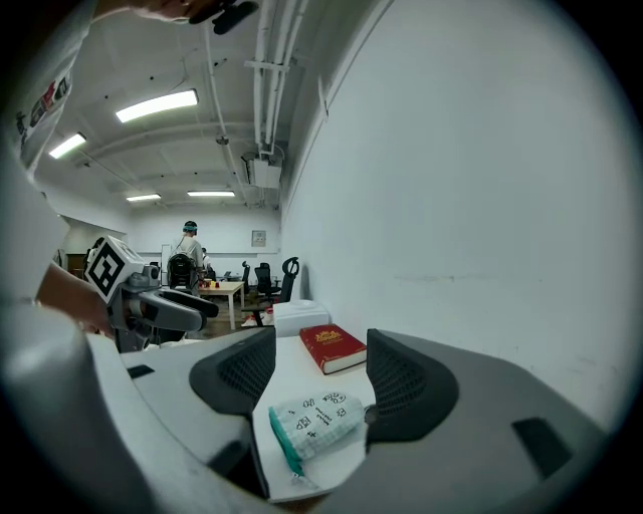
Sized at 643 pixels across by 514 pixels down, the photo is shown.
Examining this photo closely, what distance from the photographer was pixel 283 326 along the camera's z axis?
0.70m

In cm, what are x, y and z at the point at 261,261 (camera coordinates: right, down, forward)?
(-196.2, 21.5, 490.5)

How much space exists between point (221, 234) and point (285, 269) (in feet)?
14.13

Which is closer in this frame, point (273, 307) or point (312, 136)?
point (273, 307)

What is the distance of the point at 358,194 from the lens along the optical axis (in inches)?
21.65

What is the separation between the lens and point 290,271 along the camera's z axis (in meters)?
1.31

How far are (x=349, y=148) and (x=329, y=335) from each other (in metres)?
0.83

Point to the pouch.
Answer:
(313,421)

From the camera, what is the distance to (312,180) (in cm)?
117.8

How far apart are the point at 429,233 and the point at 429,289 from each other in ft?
0.39

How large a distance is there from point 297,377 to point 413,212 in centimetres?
56.3

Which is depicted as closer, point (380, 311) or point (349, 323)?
point (380, 311)

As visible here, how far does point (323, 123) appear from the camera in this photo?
0.93 m

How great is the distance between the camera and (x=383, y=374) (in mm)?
69

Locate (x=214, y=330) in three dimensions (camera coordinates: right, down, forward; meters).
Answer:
(-1.910, 1.373, 2.251)

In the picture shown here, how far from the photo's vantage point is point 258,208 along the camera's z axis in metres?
4.90

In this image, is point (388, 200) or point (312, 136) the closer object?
point (388, 200)

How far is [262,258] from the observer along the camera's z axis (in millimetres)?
4915
